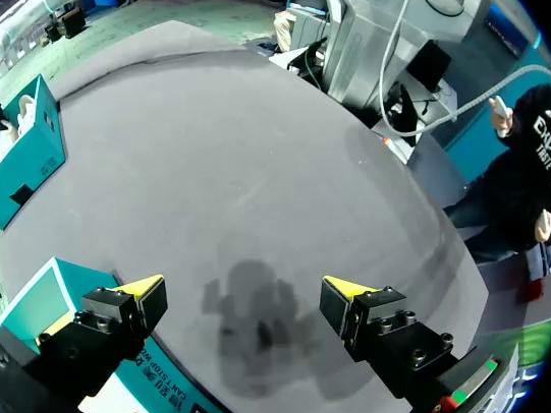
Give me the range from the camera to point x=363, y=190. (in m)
It's 0.40 metres away.
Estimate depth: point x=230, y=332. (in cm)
Around 27 centimetres.
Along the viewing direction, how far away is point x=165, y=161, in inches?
Approximately 14 inches.
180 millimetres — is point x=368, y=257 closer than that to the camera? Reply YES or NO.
NO
